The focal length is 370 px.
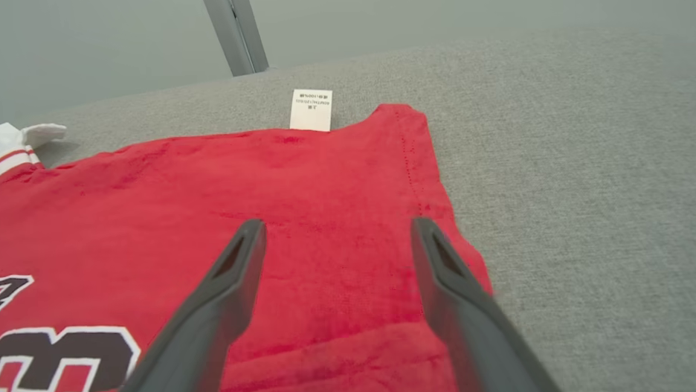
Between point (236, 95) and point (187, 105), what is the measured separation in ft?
0.147

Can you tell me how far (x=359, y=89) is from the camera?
0.293 metres

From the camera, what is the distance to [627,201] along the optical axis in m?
0.178

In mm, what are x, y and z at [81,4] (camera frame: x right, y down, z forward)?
(-452, -327, 589)

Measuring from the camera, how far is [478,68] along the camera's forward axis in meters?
0.294

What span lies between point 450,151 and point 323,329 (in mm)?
128

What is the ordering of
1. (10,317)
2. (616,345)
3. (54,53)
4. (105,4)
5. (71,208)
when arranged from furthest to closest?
(54,53) > (105,4) > (71,208) > (10,317) > (616,345)

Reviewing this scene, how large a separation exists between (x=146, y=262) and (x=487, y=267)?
0.534 feet

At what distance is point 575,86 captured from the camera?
25.7 cm

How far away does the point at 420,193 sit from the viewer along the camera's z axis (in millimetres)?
185

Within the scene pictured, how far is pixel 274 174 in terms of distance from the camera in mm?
212

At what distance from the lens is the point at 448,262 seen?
9.2 centimetres

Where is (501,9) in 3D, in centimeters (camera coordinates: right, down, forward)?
(25.2, -30.6, 61.7)

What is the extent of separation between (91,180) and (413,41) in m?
0.569

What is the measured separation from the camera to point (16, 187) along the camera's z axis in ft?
0.772

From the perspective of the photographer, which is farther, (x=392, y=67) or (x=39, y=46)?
(x=39, y=46)

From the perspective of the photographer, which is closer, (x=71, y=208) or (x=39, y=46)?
(x=71, y=208)

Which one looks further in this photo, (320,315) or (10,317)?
(10,317)

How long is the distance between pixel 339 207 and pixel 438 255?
9.4 cm

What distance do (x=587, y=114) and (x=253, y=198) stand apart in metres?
0.206

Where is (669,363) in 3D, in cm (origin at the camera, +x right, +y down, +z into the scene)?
(10.9, 5.6, 12.6)

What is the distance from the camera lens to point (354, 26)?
636 mm

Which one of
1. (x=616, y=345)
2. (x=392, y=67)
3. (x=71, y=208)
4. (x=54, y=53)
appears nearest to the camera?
(x=616, y=345)
